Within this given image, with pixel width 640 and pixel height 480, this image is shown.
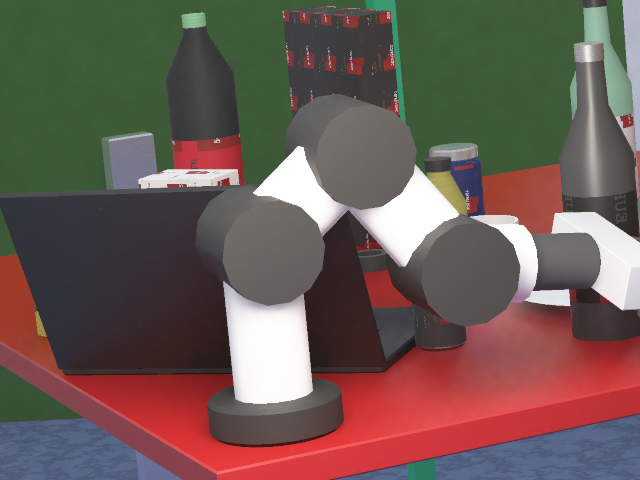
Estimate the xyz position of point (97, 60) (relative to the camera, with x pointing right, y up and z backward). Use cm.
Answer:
(-54.1, 43.7, -591.3)

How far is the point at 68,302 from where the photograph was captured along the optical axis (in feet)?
8.157

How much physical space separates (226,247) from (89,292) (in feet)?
1.141

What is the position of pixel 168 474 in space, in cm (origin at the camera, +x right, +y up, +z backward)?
(-32.2, -49.8, -515.7)

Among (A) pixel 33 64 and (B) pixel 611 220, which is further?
(A) pixel 33 64

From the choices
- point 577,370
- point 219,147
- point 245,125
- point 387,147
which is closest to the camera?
point 387,147

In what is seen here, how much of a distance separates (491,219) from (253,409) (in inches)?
27.09

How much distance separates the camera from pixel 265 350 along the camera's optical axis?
2.204m

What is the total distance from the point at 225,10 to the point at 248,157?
36.1 centimetres

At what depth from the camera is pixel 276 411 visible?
219.0cm

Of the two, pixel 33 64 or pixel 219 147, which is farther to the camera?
pixel 33 64

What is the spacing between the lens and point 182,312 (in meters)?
2.454

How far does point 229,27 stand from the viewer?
5851 mm

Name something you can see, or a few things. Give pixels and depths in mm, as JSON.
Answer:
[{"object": "laptop", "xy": [159, 293], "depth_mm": 2446}, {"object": "bottle", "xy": [598, 189], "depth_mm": 2445}]

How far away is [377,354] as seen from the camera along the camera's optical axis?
7.939ft

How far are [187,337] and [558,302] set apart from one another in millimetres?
437

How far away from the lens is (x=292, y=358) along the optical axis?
7.259 feet

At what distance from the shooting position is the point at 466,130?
581.9cm
